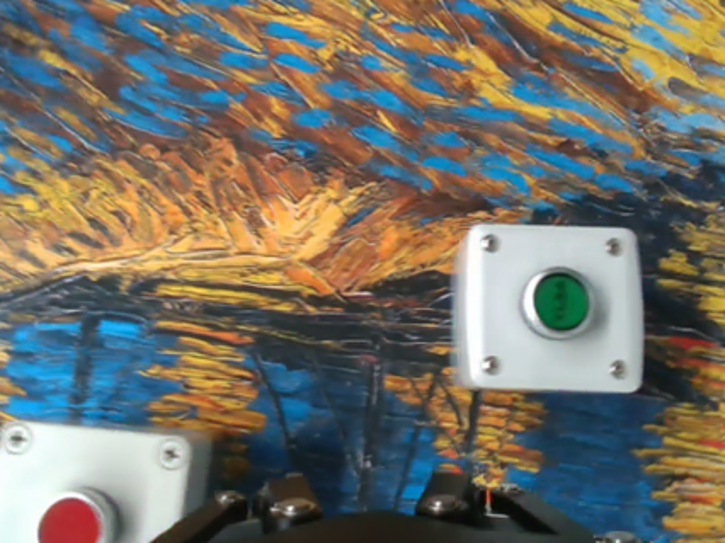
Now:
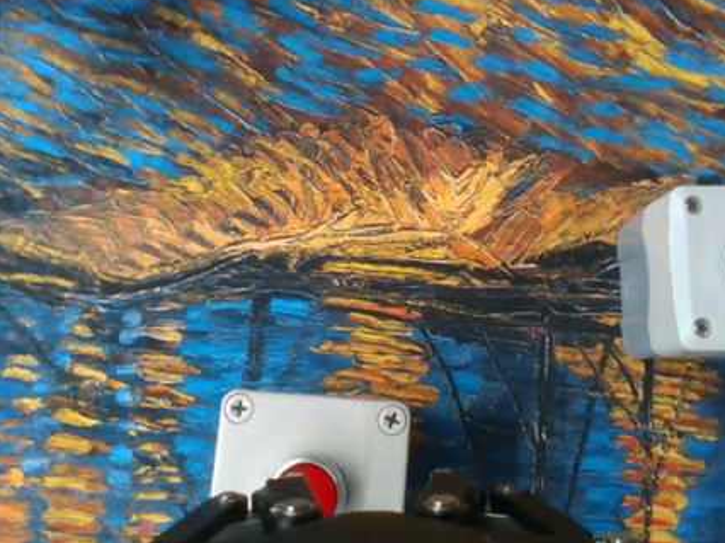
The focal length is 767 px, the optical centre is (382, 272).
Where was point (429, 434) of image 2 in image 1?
[254, 461]
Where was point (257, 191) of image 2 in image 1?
[93, 211]
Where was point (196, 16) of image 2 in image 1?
[43, 33]
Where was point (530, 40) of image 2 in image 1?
[376, 68]
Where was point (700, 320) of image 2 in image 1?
[490, 358]
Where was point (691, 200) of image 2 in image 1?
[490, 238]
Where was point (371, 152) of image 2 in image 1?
[212, 175]
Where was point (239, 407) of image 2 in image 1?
[18, 438]
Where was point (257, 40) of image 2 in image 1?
[103, 58]
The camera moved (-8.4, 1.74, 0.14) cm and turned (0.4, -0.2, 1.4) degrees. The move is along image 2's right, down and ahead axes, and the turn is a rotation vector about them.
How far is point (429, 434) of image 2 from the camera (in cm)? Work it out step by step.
In image 1: (254, 461)
Lens distortion: small
Corrected for the turn = (254, 461) rotated by (-0.4, 0.2, -1.4) degrees = (261, 470)
Disparity in x = 261 - 429 = -168 px
Pixels from centre = 261 - 382 = -121 px
Depth = (focal length * move right - pixels from centre * move ahead) / disparity = (767 * (-8.4) - (-121) * 0.14) / (-168) = (-6442.8 - (-16.94)) / (-168) = -6425.86 / (-168) = 38.2 cm
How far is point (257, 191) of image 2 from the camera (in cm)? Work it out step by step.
In image 1: (93, 211)
Lens distortion: small
Corrected for the turn = (93, 211) rotated by (-0.4, 0.2, -1.4) degrees = (95, 223)
Disparity in x = 95 - 257 = -162 px
Pixels from centre = 95 - 382 = -287 px
Depth = (focal length * move right - pixels from centre * move ahead) / disparity = (767 * (-8.4) - (-287) * 0.14) / (-162) = (-6442.8 - (-40.18)) / (-162) = -6402.62 / (-162) = 39.5 cm
